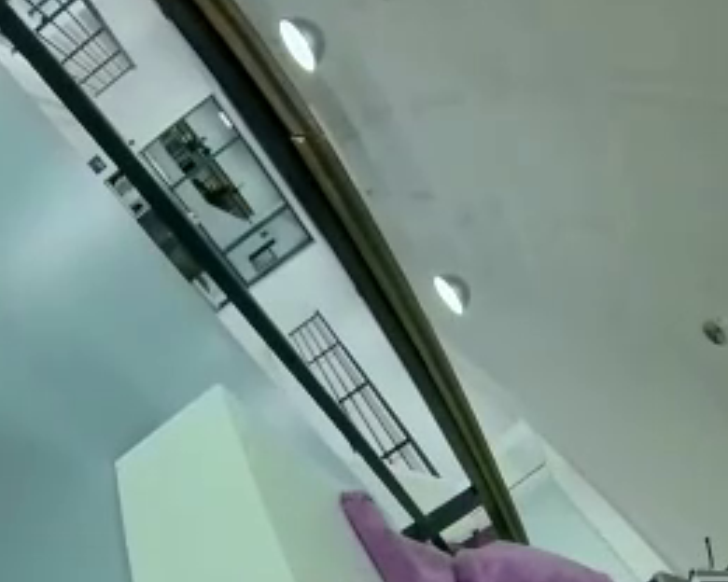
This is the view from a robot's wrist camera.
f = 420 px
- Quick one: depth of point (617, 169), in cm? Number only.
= 308.1
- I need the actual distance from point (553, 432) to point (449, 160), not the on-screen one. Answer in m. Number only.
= 3.471
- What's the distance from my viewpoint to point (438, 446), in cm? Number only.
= 509.6
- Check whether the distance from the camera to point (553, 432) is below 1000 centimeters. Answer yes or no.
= yes
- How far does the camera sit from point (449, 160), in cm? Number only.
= 455.7
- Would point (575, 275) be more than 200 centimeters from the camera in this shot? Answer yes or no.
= yes
